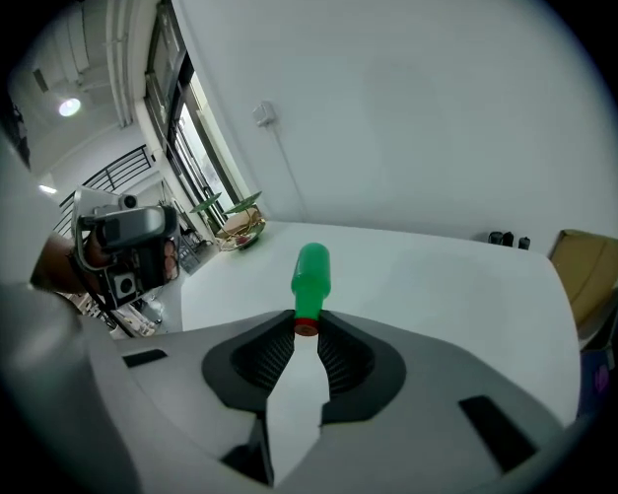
<question>Does the surface at (342, 293) lie farther from the camera than the dishes at pixel (244, 240)? Write 1 for yes and 0 for no.</question>
<answer>0</answer>
<question>Checking: how far is the green bottle at pixel (311, 274) from my camera right now? Roughly is fine.</question>
<answer>12 centimeters.</answer>
<question>So how far away from us is the white table at pixel (440, 280) in this picture? Roughly is fine.</question>
<answer>22 centimeters.</answer>
<question>Distance of the surface at (195, 190) from the lens? Roughly is fine.</question>
<answer>246 centimeters.</answer>
<question>distance camera the surface at (254, 117)
Roughly is fine.</question>
<answer>50 centimeters.</answer>
<question>How far would I have to move to get from the dishes at pixel (244, 240) to the green bottle at pixel (311, 274) in a straight line? Roughly is fine.</question>
<answer>61 centimeters.</answer>
